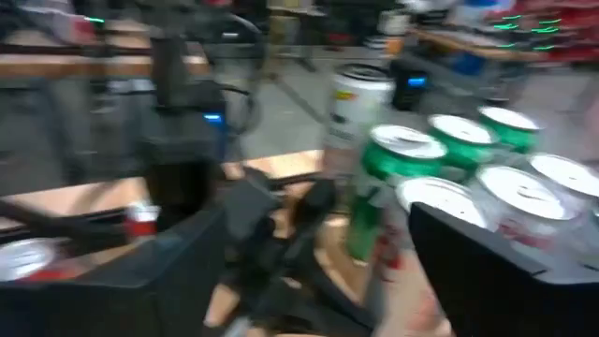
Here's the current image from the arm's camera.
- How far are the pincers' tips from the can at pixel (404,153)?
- roughly 0.137 metres
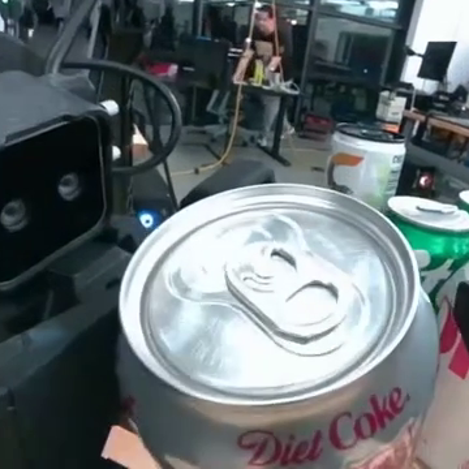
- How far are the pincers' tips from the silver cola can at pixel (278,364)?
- roughly 0.037 metres
